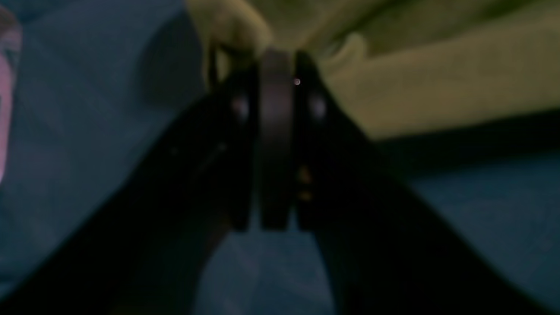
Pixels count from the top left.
Q1. From where this photo was taken, how far away is the surface at x=39, y=176?
A1. ~8.6in

Q2. Which is nearest the camera out of the surface at x=429, y=90 and the surface at x=43, y=39?
A2. the surface at x=429, y=90

Q3. Quick one: the surface at x=68, y=220 nearer the lens than the surface at x=403, y=40? Yes or no?
A3. no

Q4. Checking: how far is the surface at x=553, y=286 from my camera right now?
A4. ~5.6in

Q5. Looking at this photo, what's the depth of the surface at x=479, y=177?
A5. ~5.6in

Q6. What's the straight distance from the surface at x=553, y=286 over to the surface at x=39, y=176?
A6. ~9.2in

